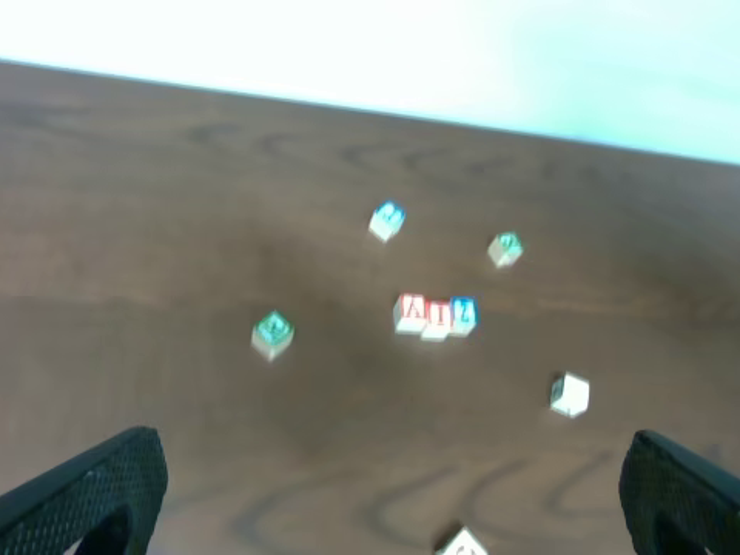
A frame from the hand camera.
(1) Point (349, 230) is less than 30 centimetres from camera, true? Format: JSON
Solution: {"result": false}
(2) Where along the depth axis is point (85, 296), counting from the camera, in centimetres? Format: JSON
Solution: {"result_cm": 50.7}
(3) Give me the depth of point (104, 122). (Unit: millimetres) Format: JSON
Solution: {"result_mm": 633}
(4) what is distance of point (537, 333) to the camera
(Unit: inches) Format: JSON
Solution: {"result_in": 24.2}
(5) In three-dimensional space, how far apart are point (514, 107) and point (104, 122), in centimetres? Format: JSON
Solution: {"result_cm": 60.2}
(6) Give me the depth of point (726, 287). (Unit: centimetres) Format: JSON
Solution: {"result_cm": 74.9}
